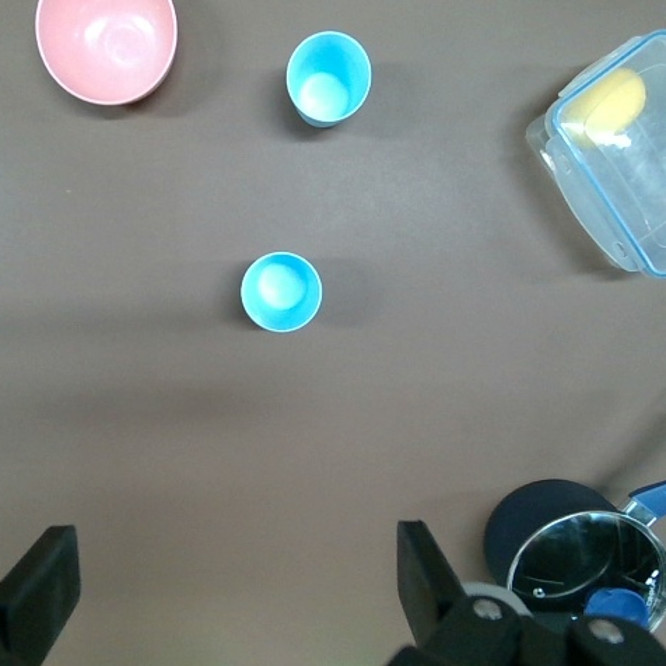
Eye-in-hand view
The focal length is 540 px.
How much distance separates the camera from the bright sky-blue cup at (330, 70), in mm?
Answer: 539 millimetres
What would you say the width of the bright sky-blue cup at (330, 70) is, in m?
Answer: 0.080 metres
